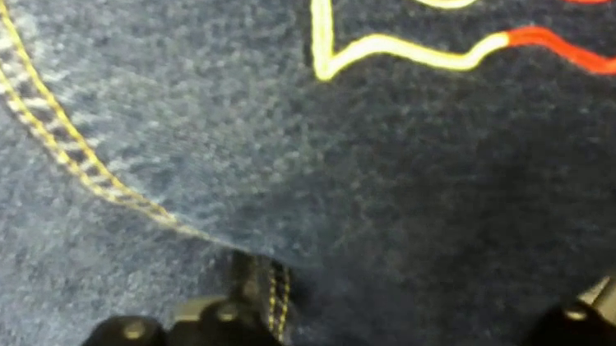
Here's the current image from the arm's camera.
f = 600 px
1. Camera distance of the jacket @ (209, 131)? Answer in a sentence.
The camera's distance to the jacket @ (209, 131) comes out to 4.5 inches.
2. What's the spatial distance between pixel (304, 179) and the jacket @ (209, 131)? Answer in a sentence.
Taking depth into account, pixel (304, 179) and the jacket @ (209, 131) are 0.8 inches apart.
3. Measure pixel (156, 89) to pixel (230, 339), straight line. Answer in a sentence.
The distance separating pixel (156, 89) and pixel (230, 339) is roughly 2.0 inches.
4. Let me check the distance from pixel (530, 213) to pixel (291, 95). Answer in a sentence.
The segment joining pixel (530, 213) and pixel (291, 95) has a length of 2.0 inches.
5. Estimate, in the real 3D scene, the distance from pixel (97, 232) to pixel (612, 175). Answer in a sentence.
Going straight from pixel (97, 232) to pixel (612, 175) covers 4.1 inches.
